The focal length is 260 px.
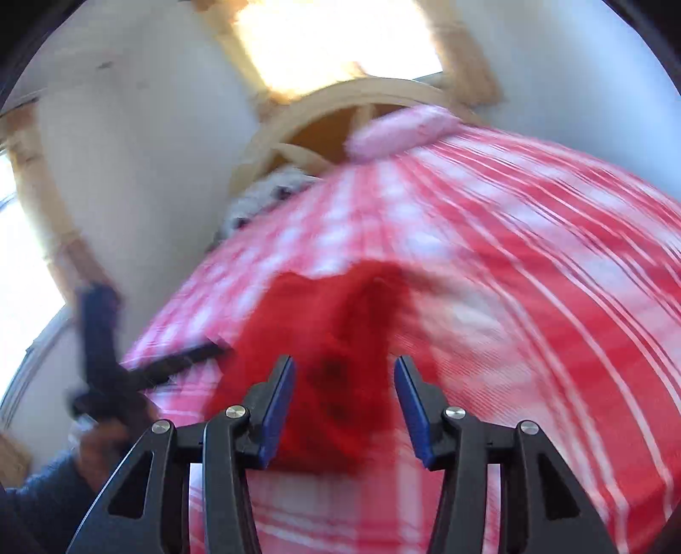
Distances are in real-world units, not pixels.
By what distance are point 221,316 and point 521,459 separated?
1.718ft

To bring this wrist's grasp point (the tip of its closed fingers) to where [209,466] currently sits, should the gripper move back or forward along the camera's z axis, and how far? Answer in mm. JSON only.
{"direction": "back", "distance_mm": 78}

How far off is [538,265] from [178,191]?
8.041 feet

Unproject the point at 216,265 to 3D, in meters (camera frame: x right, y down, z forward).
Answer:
(-0.477, -0.105, 0.904)

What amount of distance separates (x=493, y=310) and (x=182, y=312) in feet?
2.437

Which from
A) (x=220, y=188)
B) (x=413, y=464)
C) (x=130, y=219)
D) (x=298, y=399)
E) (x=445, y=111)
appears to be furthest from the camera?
(x=220, y=188)

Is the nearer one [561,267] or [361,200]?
[561,267]

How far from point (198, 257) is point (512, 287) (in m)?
2.384

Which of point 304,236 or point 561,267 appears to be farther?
point 304,236

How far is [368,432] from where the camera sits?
172 millimetres

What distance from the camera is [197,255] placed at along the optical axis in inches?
81.49

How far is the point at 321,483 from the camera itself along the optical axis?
152mm

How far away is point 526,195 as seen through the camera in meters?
0.340

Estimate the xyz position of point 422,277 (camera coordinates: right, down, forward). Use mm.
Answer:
(95, -19, 302)

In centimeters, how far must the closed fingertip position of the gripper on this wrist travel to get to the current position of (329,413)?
7.1

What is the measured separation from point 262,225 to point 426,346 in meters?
0.970

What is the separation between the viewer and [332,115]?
1359 mm

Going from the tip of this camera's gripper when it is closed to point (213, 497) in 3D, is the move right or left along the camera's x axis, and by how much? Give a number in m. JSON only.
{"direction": "left", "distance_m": 0.032}

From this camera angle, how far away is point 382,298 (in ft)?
0.895

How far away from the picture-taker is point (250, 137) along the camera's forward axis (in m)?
1.554

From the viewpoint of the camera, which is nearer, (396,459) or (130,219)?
(396,459)

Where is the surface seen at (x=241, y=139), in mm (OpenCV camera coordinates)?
(-737, -1120, 1566)

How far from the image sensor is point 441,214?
412 mm

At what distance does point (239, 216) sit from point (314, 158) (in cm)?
65.0

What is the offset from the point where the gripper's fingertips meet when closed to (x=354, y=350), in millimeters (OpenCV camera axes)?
(9, 12, 88)

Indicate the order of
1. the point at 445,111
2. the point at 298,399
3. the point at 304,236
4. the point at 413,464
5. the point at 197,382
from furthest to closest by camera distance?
1. the point at 445,111
2. the point at 304,236
3. the point at 197,382
4. the point at 298,399
5. the point at 413,464

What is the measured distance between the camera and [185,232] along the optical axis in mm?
1974
